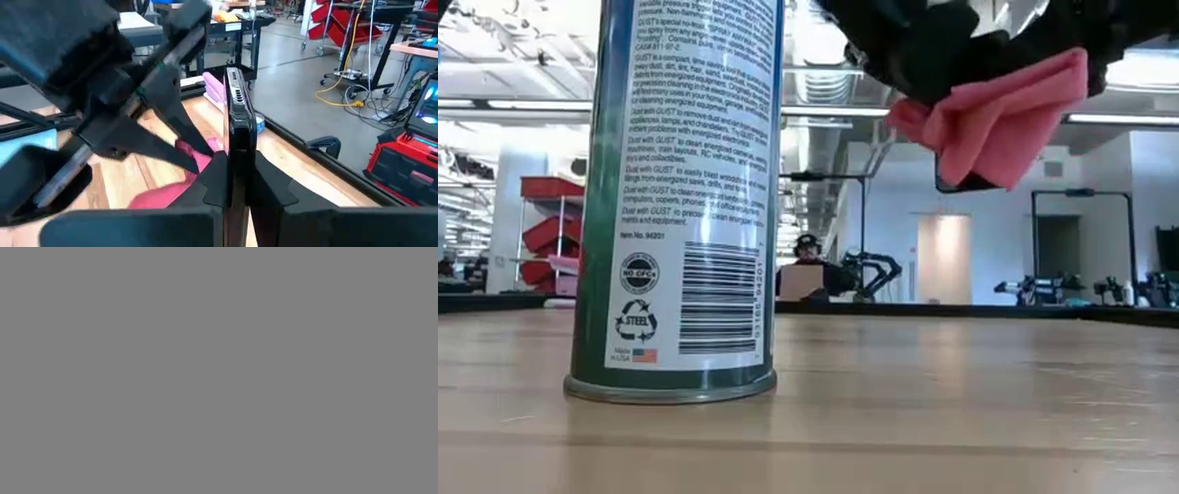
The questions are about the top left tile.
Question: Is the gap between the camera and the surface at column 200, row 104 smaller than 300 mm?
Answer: no

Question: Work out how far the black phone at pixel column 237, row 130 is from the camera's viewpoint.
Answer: 8.5 cm.

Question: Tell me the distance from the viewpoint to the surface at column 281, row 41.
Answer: The camera is 511.5 cm from the surface at column 281, row 41.

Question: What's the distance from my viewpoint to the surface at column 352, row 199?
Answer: The camera is 40.1 cm from the surface at column 352, row 199.

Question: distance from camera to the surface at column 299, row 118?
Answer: About 230.4 cm.

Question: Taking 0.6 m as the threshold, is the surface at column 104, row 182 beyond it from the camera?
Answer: no

